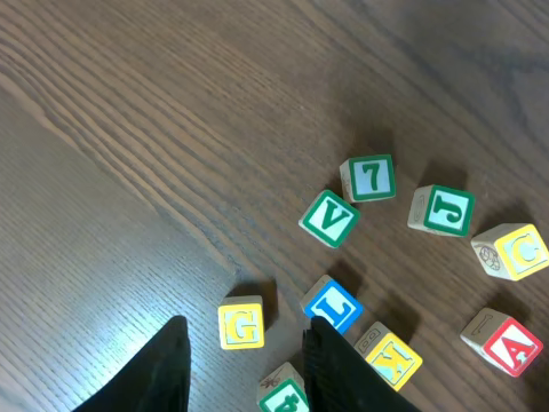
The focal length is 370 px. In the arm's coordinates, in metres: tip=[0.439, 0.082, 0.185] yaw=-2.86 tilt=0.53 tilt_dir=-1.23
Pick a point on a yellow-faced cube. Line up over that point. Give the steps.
Yellow-faced cube: at (239, 309)
Going straight down, the gripper lands at: (250, 269)
Gap right in the picture ≈ -0.007 m
Gap up in the picture ≈ -0.025 m
Picture right, in the arm's axes = (cos(yaw), sin(yaw)) = (cos(-2.86), sin(-2.86)) = (-0.961, -0.278)
Picture up, in the arm's axes = (-sin(yaw), cos(yaw)) = (0.278, -0.961)
Move = gap right × picture right + gap up × picture up = -0.007 × (-0.961, -0.278) + (-0.025) × (0.278, -0.961) = (0.000, 0.026) m
Goal = tip + move = (0.439, 0.082) + (0.000, 0.026) = (0.439, 0.108) m
Distance to move = √(0.000² + 0.026²) = 0.026 m
Lined up before the move (within 0.02 m)? 0.026 ≥ 0.02, so no
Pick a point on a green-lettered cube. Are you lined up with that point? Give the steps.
Green-lettered cube: at (331, 216)
Going straight down, the gripper lands at: (250, 269)
Gap right in the picture ≈ 0.055 m
Gap up in the picture ≈ 0.039 m
Picture right, in the arm's axes = (cos(yaw), sin(yaw)) = (cos(-2.86), sin(-2.86)) = (-0.961, -0.278)
Picture up, in the arm's axes = (-sin(yaw), cos(yaw)) = (0.278, -0.961)
Move = gap right × picture right + gap up × picture up = 0.055 × (-0.961, -0.278) + 0.039 × (0.278, -0.961) = (-0.042, -0.053) m
Goal = tip + move = (0.439, 0.082) + (-0.042, -0.053) = (0.397, 0.029) m
Distance to move = √((-0.042)² + (-0.053)²) = 0.068 m
Lined up (within 0.02 m)? 0.068 ≥ 0.02, so no
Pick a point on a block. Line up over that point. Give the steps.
Block: at (509, 246)
Going straight down, the gripper lands at: (250, 269)
Gap right in the picture ≈ 0.174 m
Gap up in the picture ≈ 0.021 m
Picture right, in the arm's axes = (cos(yaw), sin(yaw)) = (cos(-2.86), sin(-2.86)) = (-0.961, -0.278)
Picture up, in the arm's axes = (-sin(yaw), cos(yaw)) = (0.278, -0.961)
Move = gap right × picture right + gap up × picture up = 0.174 × (-0.961, -0.278) + 0.021 × (0.278, -0.961) = (-0.161, -0.069) m
Goal = tip + move = (0.439, 0.082) + (-0.161, -0.069) = (0.278, 0.013) m
Distance to move = √((-0.161)² + (-0.069)²) = 0.175 m
Lined up before the move (within 0.02 m)? 0.175 ≥ 0.02, so no
